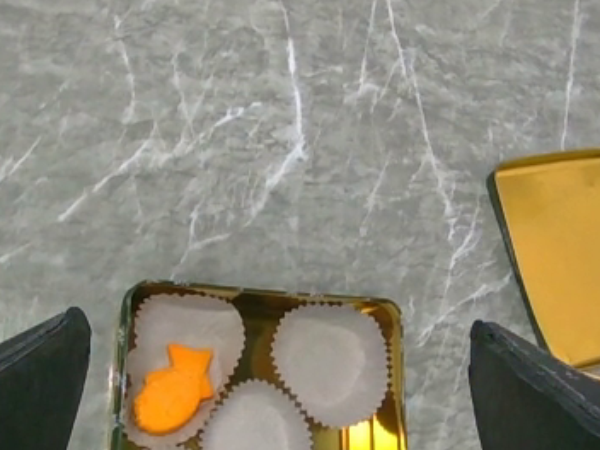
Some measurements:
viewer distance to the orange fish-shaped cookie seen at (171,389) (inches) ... 15.2
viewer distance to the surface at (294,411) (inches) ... 15.8
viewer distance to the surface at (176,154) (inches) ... 18.1
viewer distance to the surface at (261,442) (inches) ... 15.1
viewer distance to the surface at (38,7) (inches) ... 18.2
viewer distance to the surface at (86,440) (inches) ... 15.0
